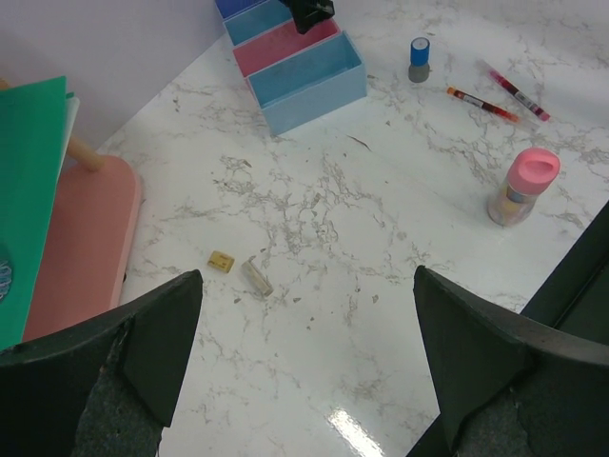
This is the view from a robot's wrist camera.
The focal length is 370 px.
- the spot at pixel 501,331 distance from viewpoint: 8.3 cm
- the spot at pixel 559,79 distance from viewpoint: 54.4 cm
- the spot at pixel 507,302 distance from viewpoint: 44.7 cm
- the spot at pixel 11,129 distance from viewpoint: 43.0 cm
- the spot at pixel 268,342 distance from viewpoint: 48.9 cm
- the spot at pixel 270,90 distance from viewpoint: 60.9 cm
